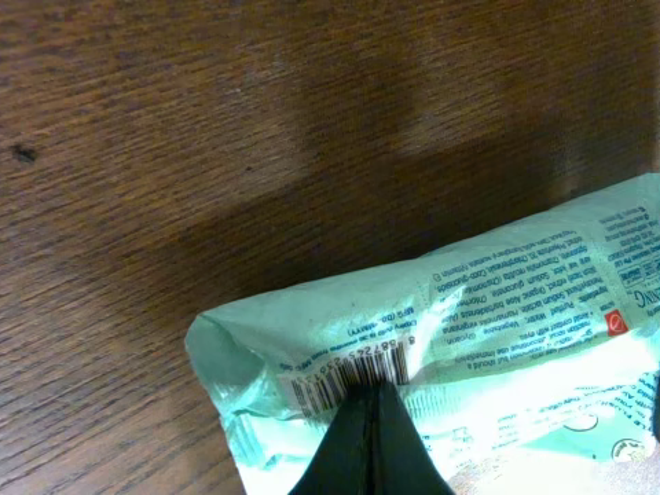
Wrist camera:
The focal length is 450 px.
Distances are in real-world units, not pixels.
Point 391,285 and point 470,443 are 4.2 cm apart.
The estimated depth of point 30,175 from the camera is 8.0 cm.
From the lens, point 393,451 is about 6.6 cm away.
